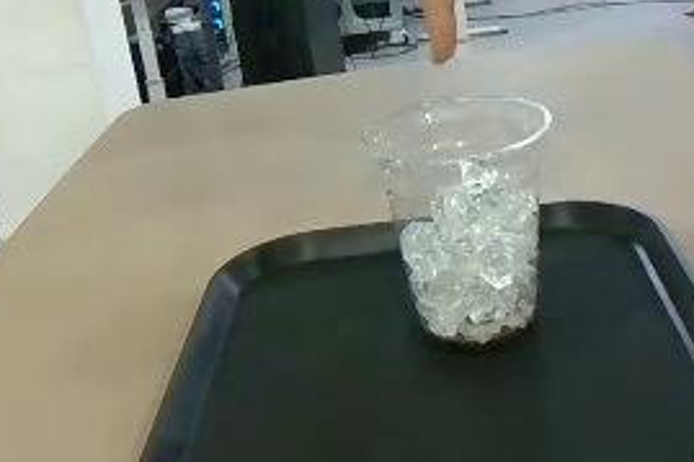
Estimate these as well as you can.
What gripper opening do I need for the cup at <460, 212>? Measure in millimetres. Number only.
66
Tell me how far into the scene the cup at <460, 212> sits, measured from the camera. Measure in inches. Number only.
16.1
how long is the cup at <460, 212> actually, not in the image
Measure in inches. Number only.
4.5
